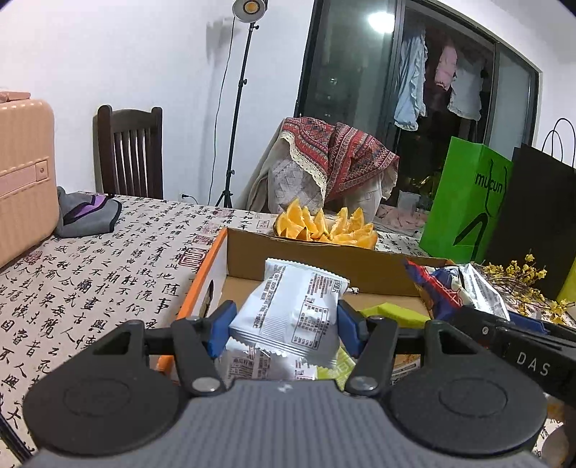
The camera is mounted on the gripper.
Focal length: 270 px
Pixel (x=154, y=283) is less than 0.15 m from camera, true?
no
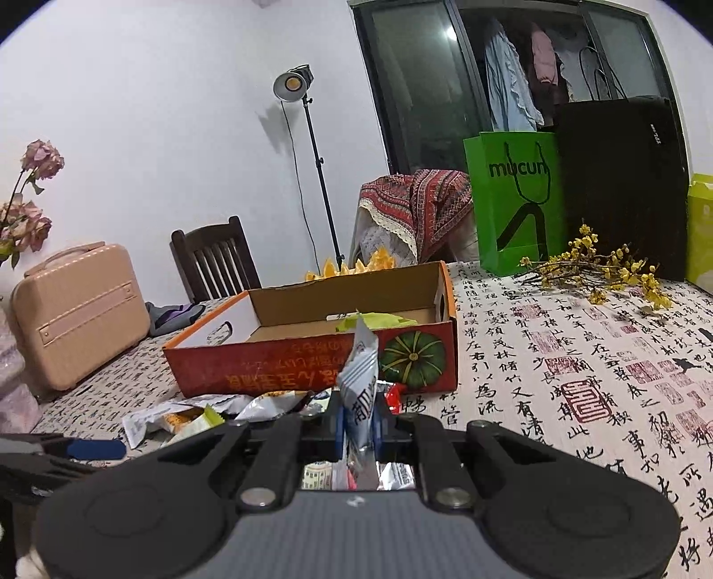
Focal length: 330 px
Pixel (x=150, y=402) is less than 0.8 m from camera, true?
yes
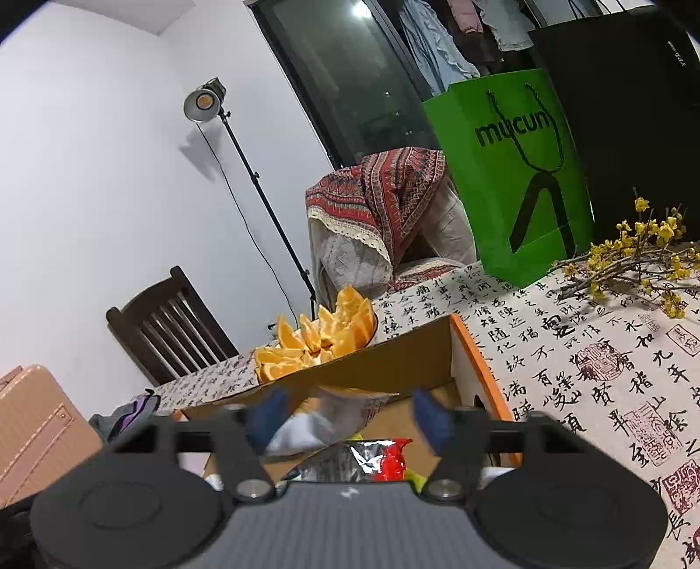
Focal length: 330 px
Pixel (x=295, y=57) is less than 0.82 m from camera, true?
no
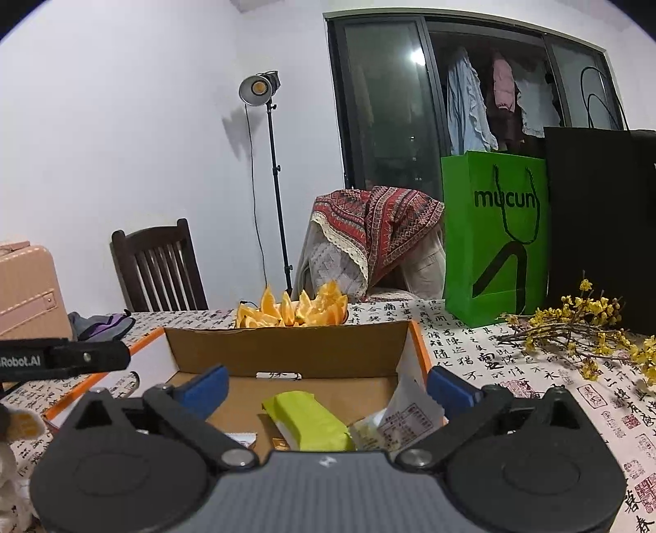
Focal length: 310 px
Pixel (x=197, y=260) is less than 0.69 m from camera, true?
no
